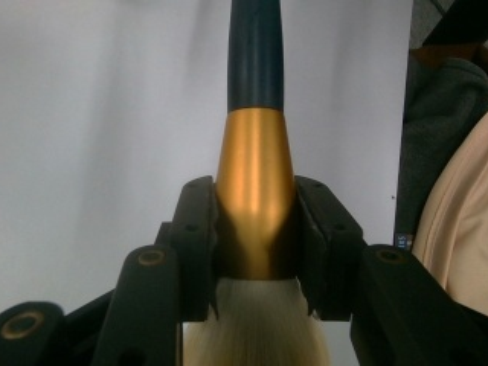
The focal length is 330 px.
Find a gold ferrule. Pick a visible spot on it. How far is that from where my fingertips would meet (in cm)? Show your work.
Where the fingertips would meet: pixel (249, 205), depth: about 11.4 cm
Gold ferrule: pixel (255, 182), depth: about 7.7 cm
Forward = object depth - fingertip depth = 7.7 - 11.4 = -3.7 cm
Right of the fingertips: about -0.2 cm
Down from the fingertips: about -0.8 cm
Distance = sqrt(forward^2 + right^2 + down^2) = sqrt((-3.7)^2 + (-0.2)^2 + (-0.8)^2) = 3.8 cm
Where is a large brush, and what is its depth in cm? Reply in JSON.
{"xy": [263, 333], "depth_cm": 7.0}
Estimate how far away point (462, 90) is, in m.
0.255
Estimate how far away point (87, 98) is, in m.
0.184
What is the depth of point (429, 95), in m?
0.266
